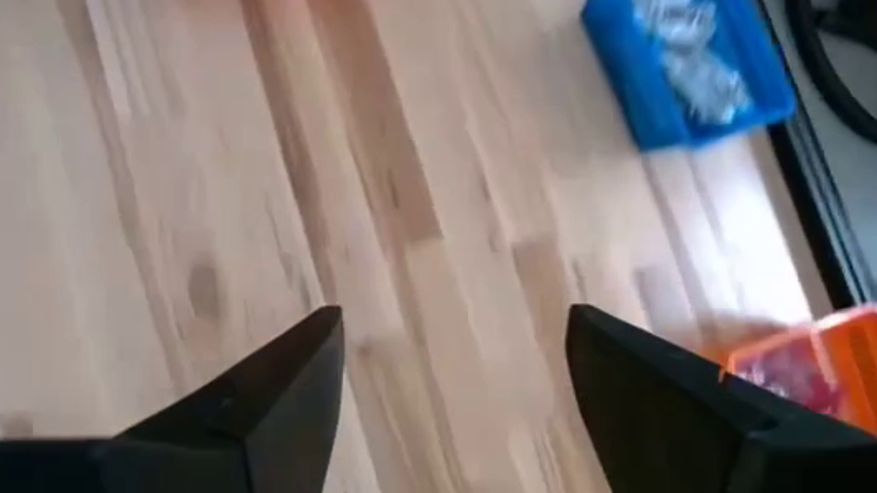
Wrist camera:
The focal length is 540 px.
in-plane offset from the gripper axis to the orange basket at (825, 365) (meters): 0.314 right and 0.187 down
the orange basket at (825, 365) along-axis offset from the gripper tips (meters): 0.260
